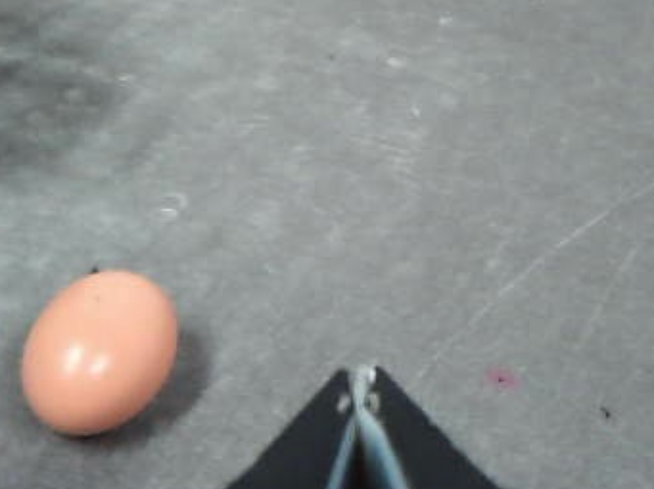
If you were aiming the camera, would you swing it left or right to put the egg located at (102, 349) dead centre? Left
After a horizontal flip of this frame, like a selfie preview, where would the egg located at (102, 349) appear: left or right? Right
